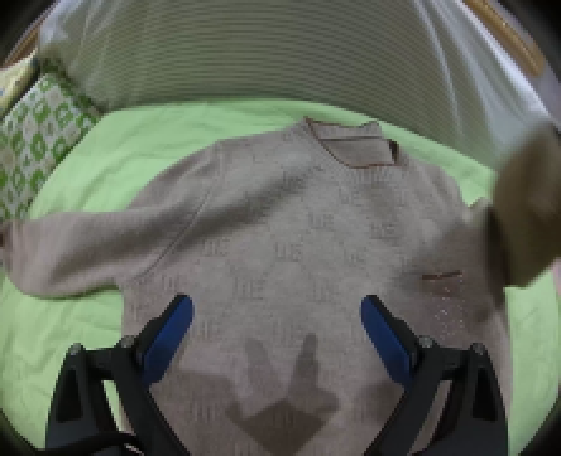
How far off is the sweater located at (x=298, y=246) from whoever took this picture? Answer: 20.6 centimeters
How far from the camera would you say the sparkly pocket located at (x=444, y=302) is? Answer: 19.1 centimeters
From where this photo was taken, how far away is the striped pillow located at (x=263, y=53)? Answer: 20.6 centimeters
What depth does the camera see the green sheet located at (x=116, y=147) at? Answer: 23.2 centimeters
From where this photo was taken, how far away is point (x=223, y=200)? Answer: 19.9 centimeters
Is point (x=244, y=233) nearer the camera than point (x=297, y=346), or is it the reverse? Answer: Point (x=297, y=346)
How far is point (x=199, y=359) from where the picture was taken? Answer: 15.0 centimeters
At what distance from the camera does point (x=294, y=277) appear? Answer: 19.2 centimeters
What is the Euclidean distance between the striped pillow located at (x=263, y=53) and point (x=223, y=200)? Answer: 20.8 centimeters
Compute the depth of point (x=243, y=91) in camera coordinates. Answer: 26.0 centimeters
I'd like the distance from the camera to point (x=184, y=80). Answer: 24.2 centimeters
